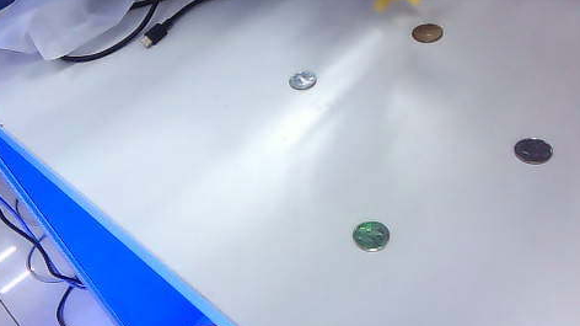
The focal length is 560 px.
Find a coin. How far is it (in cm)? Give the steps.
Location: (427, 32)
Edges: (412, 33), (442, 33)
Apparent size = 442 − 412 = 30 px
Actual size ≈ 2.0 cm
Distance from the camera = focal length × actual size ÷ apparent size = 560 × 2.0 ÷ 30 = 37.3 cm
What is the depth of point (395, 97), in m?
0.360
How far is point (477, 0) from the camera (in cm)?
40.8
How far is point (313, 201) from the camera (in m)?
0.320
